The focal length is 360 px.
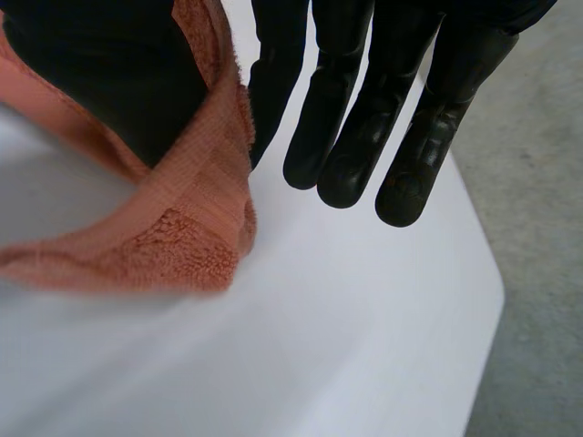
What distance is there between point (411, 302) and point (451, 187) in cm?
29.0

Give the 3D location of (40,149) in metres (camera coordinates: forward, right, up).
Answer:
(0.179, -0.125, 0.033)

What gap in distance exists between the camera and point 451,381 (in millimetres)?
429

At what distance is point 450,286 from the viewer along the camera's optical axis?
0.493 metres

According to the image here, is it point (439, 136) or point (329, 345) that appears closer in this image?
point (439, 136)

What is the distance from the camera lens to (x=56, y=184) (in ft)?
0.594

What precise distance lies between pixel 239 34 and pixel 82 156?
187 millimetres

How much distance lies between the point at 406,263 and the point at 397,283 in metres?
0.036

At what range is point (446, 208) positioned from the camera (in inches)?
22.14

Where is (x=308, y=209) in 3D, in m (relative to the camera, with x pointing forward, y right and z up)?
(0.320, 0.018, 0.005)

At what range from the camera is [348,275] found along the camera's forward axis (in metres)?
0.333

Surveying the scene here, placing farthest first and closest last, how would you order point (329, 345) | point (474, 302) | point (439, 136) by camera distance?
point (474, 302), point (329, 345), point (439, 136)

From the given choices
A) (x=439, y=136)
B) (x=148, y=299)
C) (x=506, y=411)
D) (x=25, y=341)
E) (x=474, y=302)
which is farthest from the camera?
(x=506, y=411)

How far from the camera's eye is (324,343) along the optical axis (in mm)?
290

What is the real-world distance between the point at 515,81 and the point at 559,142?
0.391 feet

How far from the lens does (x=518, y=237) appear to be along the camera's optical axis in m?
0.643

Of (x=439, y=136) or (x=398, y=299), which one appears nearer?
(x=439, y=136)

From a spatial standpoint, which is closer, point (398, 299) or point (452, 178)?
point (398, 299)

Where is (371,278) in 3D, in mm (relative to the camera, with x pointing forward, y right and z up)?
(359, 83, -63)

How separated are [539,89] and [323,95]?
23.03 inches

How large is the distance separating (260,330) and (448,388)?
0.298 meters

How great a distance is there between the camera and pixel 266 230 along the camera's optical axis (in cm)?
27.8

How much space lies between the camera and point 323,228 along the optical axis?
328mm
